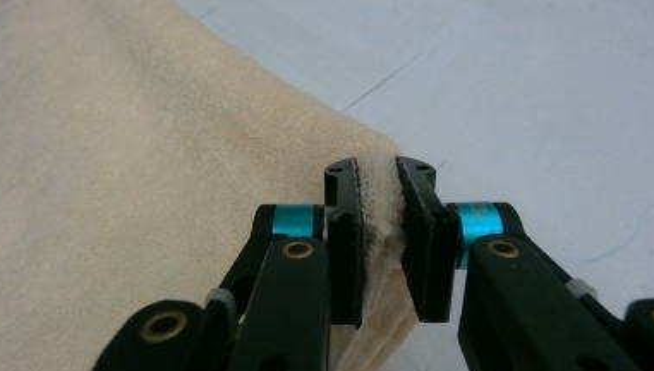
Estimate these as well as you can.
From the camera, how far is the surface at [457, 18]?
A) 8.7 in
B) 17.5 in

A

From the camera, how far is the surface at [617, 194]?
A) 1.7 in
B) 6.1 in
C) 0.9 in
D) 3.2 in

B

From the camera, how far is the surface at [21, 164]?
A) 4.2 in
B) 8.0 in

B

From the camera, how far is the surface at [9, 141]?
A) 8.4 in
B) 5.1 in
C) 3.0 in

A

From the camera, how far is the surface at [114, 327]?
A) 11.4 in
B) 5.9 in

B

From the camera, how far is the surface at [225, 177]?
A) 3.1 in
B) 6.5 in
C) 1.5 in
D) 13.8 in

B

